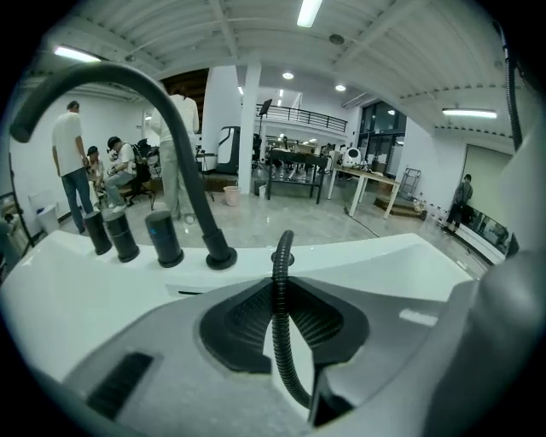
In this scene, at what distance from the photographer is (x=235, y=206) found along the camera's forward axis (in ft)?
6.08

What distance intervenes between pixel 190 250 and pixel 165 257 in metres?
0.05

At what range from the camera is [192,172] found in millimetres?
153

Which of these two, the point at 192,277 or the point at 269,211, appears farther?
the point at 269,211

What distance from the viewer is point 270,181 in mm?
2211

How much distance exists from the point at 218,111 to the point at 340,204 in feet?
10.79

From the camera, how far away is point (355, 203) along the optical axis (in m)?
1.96

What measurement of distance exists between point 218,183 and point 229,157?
0.64 m

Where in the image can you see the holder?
(283, 255)

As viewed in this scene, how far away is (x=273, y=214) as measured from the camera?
5.756 feet

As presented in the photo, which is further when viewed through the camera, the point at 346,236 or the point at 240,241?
the point at 346,236

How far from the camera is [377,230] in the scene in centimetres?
165.2

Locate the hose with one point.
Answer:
(281,334)

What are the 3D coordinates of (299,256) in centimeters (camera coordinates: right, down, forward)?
(4.5, 8.0, 24.6)

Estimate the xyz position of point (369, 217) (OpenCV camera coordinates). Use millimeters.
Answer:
(1721, 23, 2100)

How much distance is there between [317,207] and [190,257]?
7.171ft

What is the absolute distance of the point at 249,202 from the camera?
6.716 ft

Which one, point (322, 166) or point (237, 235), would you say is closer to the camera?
point (237, 235)

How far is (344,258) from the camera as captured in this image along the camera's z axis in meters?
0.25
